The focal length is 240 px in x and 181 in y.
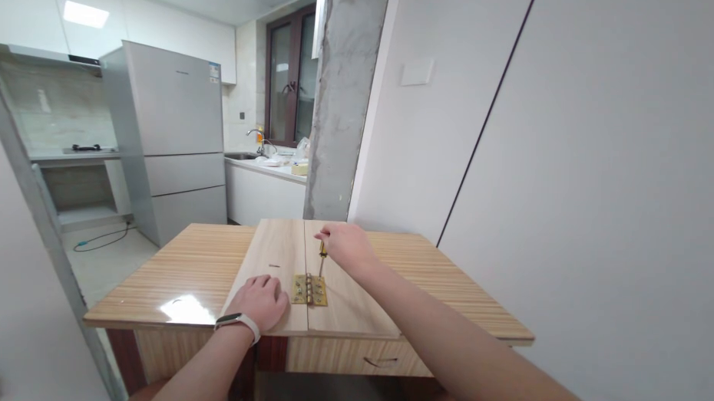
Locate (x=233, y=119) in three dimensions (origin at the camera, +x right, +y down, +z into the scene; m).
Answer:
(-1.320, -1.164, 2.313)

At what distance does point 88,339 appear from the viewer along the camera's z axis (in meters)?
0.44

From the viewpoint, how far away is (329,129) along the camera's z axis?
0.99 meters

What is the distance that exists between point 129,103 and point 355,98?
1284 millimetres

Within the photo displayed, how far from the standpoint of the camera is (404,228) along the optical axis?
1.05 m

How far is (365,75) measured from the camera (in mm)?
838

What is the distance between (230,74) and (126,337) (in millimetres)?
2745

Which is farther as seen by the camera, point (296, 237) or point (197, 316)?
point (296, 237)

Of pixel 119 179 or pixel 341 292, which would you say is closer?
pixel 341 292

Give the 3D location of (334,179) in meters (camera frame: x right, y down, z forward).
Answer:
(-0.100, -0.125, 1.061)

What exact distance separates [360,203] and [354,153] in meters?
0.30

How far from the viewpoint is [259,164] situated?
61.52 inches

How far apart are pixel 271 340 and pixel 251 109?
2526 mm

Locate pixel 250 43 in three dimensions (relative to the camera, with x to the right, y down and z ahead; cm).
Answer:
(-92.4, -184.9, 187.0)

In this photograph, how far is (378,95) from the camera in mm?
902

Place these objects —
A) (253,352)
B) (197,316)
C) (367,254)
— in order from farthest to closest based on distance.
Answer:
1. (253,352)
2. (197,316)
3. (367,254)

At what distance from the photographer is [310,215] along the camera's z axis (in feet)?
4.05

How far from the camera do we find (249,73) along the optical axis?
201.2cm

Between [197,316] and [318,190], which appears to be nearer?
[197,316]

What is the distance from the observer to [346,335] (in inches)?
18.62

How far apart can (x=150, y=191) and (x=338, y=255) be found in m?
1.63

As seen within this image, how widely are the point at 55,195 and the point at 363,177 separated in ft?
11.45

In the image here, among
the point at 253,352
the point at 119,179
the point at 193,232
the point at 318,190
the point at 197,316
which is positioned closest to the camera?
the point at 197,316
